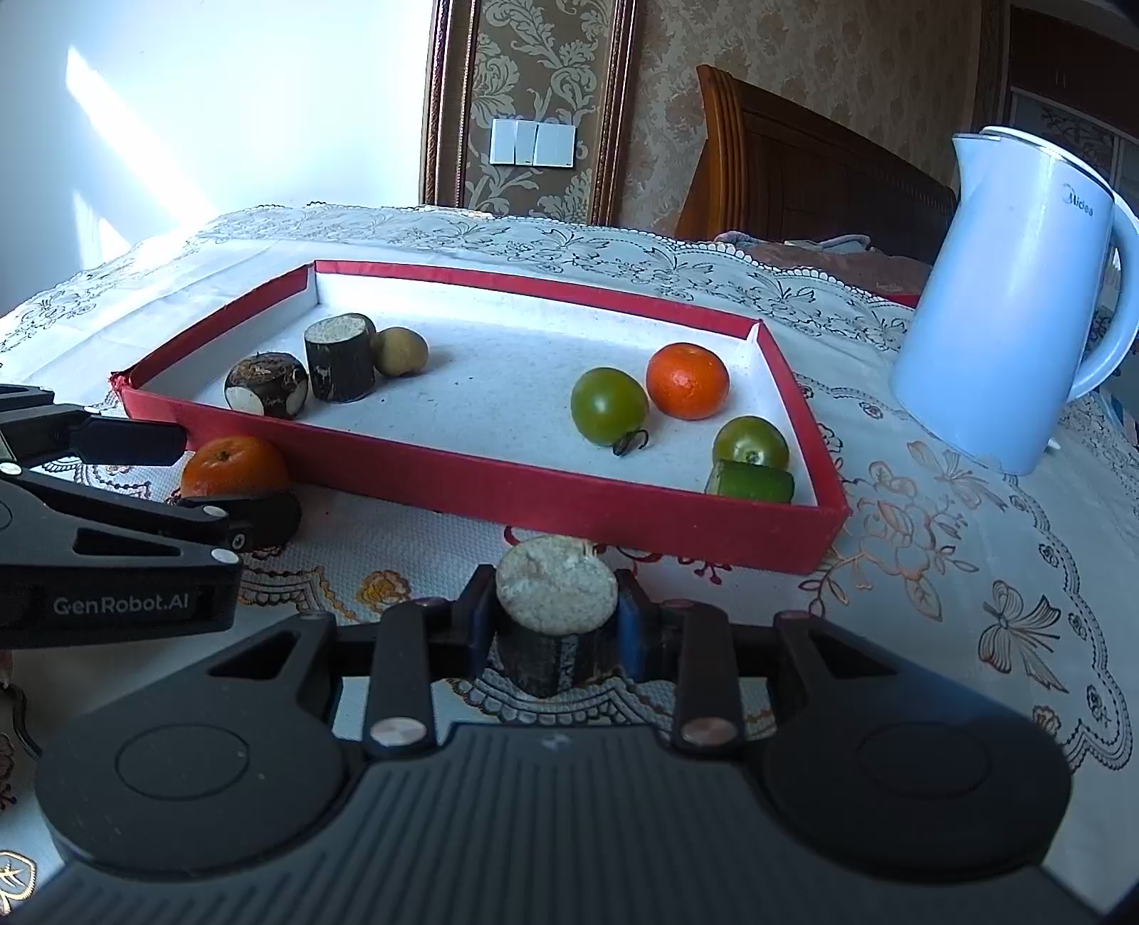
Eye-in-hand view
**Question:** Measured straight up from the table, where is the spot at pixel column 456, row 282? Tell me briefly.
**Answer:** It's 1.1 inches up.

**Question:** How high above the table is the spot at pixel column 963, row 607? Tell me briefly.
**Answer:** Its height is 0.0 inches.

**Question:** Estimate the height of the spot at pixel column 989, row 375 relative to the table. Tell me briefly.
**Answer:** Its height is 2.1 inches.

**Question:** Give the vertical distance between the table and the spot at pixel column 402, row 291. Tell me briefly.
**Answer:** Its height is 0.7 inches.

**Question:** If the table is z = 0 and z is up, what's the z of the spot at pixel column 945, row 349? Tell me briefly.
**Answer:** It's 2.1 inches up.

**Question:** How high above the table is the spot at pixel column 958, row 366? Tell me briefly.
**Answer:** It's 1.9 inches up.

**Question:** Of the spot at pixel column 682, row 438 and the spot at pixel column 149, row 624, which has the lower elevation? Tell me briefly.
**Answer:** The spot at pixel column 682, row 438 is lower.

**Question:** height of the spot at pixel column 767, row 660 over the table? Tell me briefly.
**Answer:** Its height is 2.6 inches.

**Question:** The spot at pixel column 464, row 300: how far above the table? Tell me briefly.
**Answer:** Its height is 0.6 inches.

